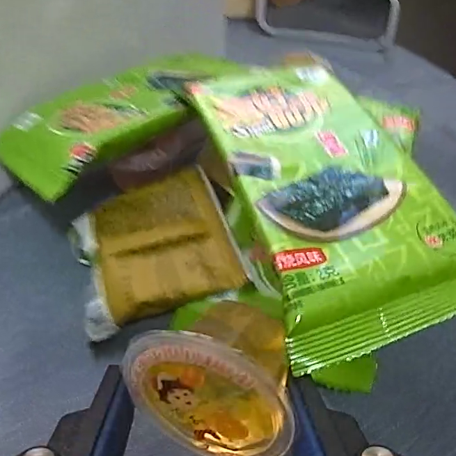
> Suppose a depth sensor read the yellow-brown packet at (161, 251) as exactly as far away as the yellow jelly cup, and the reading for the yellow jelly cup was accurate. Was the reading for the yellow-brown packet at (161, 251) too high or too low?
too low
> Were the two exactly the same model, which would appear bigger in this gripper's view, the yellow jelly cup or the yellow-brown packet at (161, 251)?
the yellow jelly cup
